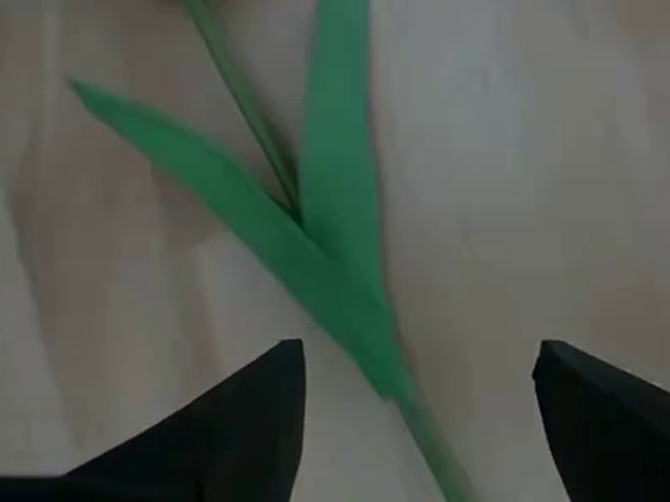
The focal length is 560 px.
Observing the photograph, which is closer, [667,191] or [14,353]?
[667,191]

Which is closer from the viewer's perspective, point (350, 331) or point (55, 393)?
point (350, 331)

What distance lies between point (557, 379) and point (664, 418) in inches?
0.93

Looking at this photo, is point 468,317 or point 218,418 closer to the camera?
point 218,418

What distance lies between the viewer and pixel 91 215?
0.159 m

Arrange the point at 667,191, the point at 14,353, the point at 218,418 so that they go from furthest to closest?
the point at 14,353, the point at 667,191, the point at 218,418

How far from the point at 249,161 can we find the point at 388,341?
0.191 feet

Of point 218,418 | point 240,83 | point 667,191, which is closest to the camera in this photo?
point 218,418

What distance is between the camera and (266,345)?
0.485 ft

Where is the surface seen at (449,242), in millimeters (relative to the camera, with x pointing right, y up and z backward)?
(28, 2, -135)

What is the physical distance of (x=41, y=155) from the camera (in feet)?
0.532

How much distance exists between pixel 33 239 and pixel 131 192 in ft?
0.111

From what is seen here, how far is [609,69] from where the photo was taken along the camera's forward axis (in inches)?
4.90

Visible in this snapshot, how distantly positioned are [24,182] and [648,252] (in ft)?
0.545

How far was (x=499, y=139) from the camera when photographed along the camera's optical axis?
0.131m

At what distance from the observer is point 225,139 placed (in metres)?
0.148

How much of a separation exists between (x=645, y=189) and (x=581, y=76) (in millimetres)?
30

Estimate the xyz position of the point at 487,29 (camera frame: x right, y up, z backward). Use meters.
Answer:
(0.036, 0.052, -0.131)

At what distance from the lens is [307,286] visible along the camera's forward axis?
0.465 ft

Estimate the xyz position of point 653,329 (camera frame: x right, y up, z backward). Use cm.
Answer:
(7.5, -1.8, -12.4)

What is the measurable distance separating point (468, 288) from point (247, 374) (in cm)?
6.7

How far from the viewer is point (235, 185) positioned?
14.5 cm

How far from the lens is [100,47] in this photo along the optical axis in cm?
15.6
